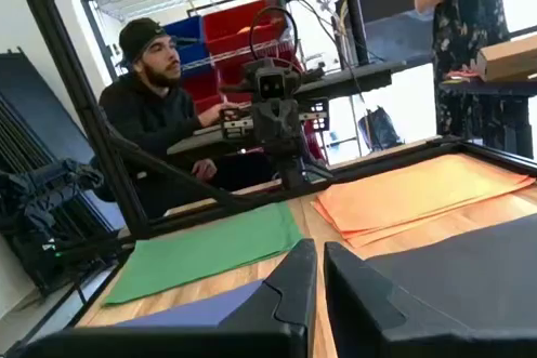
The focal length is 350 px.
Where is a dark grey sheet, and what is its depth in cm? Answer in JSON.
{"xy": [534, 274], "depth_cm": 33.9}
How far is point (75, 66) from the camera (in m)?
0.660
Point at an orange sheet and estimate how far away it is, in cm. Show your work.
Position in the image: (376, 207)
Edges: (328, 222), (495, 166)
Apparent size = √((495 − 328)² + (222 − 166)²) = 176 px
Real size ≈ 31.2 cm
Depth = focal length × real size / apparent size = 350 × 31.2 / 176 = 62.0 cm
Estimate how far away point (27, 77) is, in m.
2.610
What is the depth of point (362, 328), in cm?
6.7
